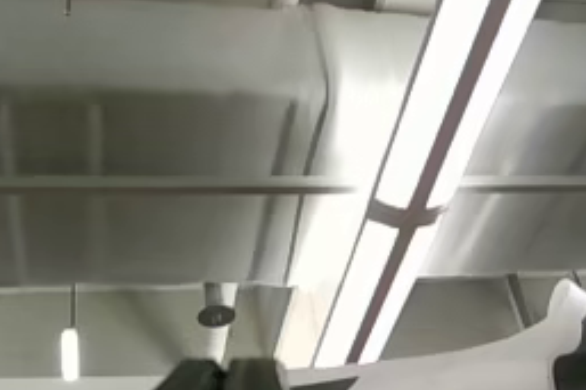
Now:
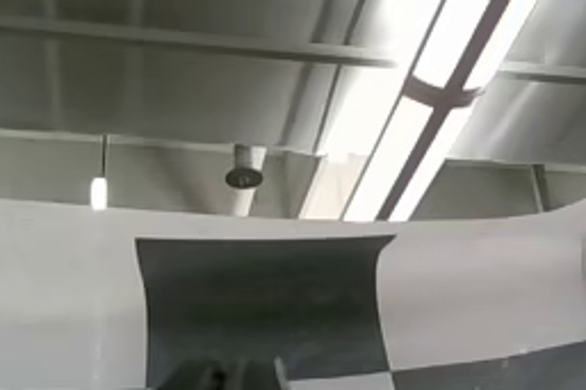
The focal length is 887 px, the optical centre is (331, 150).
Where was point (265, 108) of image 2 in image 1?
[232, 243]
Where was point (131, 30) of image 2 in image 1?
[92, 179]
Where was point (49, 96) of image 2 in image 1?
[13, 252]
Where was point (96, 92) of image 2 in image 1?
[61, 243]
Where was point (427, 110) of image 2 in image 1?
[393, 231]
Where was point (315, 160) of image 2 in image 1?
[287, 291]
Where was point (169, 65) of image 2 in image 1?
[133, 209]
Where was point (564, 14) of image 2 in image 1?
[516, 126]
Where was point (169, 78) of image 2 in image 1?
[134, 223]
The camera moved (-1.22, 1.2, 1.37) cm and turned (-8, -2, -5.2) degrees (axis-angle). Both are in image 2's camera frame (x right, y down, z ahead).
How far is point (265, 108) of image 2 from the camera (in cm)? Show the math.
In image 1: (232, 243)
Lens distortion: small
Corrected for the turn = (232, 243) rotated by (8, 2, 5.2) degrees = (261, 111)
Parallax in x = 261 − 265 = -4 px, too small to triangulate
Estimated depth ≈ 253.4 cm
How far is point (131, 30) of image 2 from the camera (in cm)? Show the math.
In image 1: (92, 179)
Lens distortion: small
Corrected for the turn = (92, 179) rotated by (8, 2, 5.2) degrees = (127, 35)
Parallax in y = 35 − 30 = 5 px, too small to triangulate
Estimated depth ≈ 227.1 cm
